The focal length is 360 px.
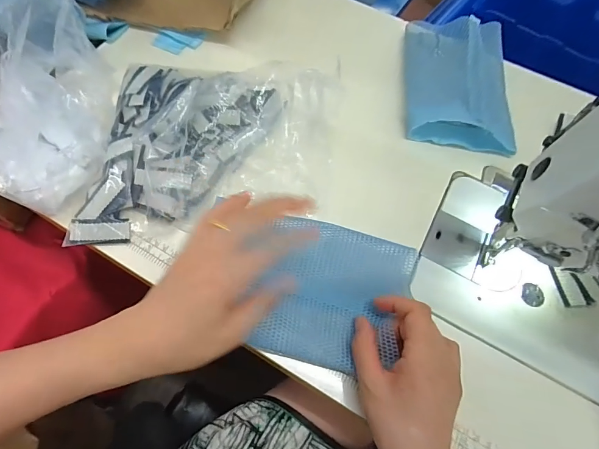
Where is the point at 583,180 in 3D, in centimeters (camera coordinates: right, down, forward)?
(17.8, -2.9, 24.8)

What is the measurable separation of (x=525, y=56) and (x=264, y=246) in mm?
1033

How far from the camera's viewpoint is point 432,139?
46.0 cm

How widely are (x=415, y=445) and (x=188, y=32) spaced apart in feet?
1.758

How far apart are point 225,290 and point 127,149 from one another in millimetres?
220

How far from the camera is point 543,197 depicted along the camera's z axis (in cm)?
27.9

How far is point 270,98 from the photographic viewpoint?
0.433 meters

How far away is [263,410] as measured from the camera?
42.7 centimetres

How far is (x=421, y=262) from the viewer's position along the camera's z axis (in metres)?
0.399

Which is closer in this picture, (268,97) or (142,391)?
(268,97)

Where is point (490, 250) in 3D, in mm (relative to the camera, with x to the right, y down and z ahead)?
(197, 27, 401)

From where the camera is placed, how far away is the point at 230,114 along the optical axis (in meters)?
0.422

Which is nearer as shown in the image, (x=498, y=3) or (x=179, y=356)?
(x=179, y=356)

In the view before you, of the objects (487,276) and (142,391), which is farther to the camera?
(142,391)

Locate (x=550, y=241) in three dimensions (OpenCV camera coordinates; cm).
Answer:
(19.9, 1.3, 31.2)

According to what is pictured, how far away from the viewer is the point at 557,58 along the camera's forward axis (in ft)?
3.039

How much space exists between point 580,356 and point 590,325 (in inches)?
1.28

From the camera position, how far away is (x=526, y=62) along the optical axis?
38.43 inches

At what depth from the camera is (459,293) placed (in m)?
0.390

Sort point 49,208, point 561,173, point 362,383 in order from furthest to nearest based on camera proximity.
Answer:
1. point 49,208
2. point 362,383
3. point 561,173

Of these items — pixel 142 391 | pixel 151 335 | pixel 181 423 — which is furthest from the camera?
pixel 142 391

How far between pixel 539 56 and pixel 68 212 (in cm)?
110.1

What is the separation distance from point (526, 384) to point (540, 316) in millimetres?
68
